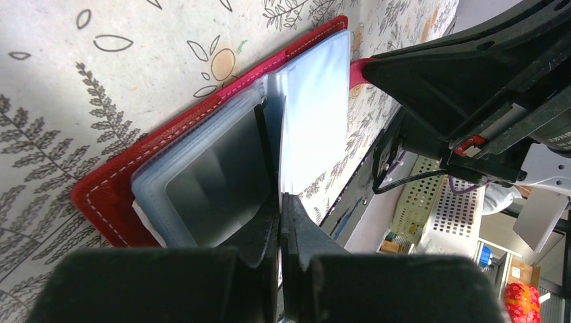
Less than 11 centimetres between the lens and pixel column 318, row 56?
nope

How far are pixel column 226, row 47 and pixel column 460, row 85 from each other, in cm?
15.3 centimetres

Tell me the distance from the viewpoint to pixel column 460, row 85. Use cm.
18.3 centimetres

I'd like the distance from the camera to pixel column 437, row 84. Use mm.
191 millimetres

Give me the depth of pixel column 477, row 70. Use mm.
172 millimetres

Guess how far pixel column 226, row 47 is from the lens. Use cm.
10.8 centimetres

